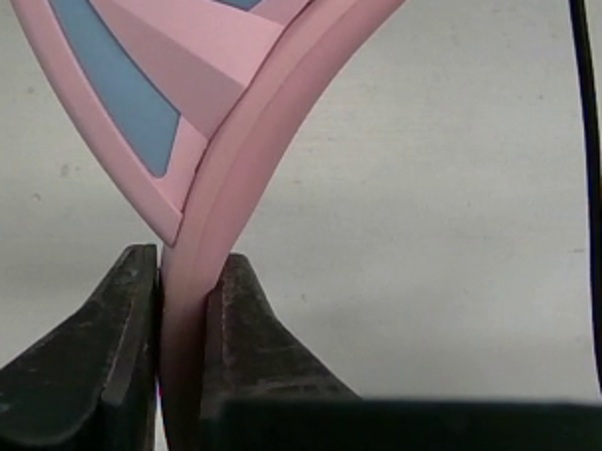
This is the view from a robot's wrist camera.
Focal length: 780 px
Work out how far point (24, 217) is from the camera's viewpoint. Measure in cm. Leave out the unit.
38.7
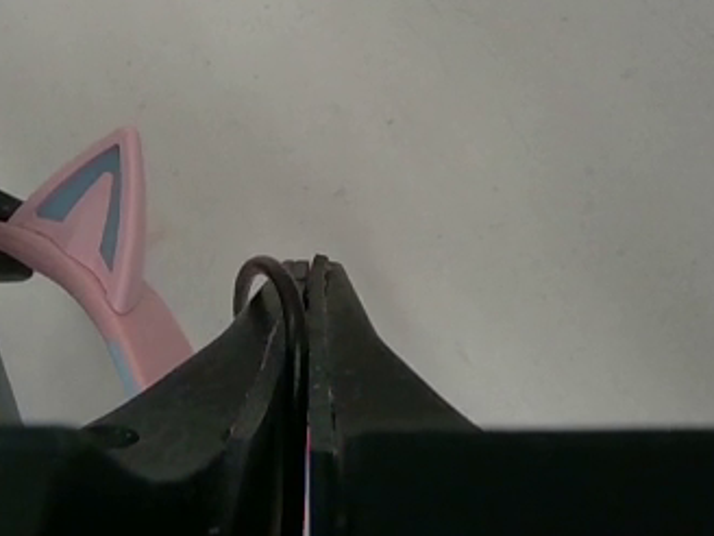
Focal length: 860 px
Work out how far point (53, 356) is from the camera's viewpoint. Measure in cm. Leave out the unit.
45.5
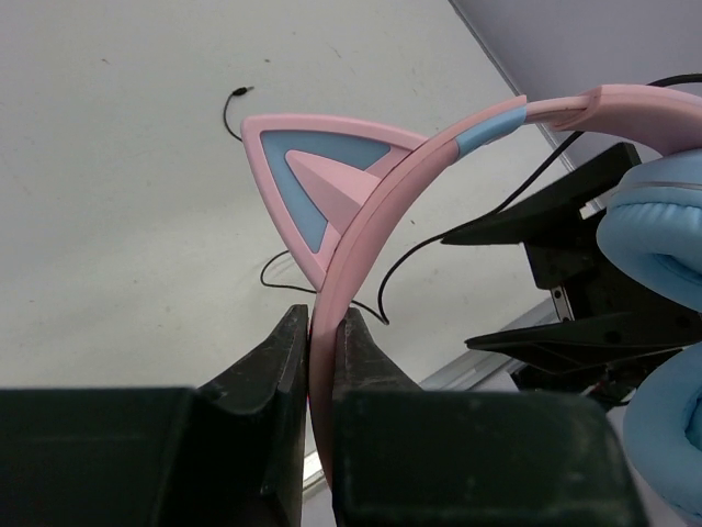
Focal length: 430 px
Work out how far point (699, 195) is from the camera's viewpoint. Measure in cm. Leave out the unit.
12.5
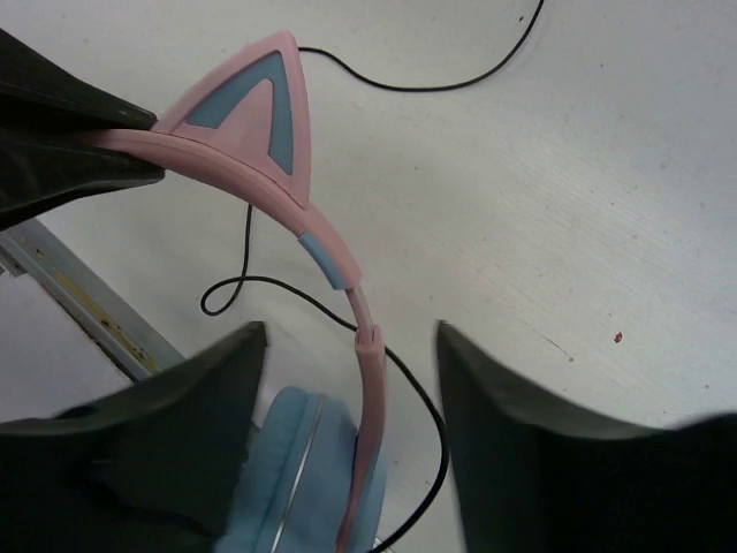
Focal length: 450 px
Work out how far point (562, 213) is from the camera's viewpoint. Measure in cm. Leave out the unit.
27.8
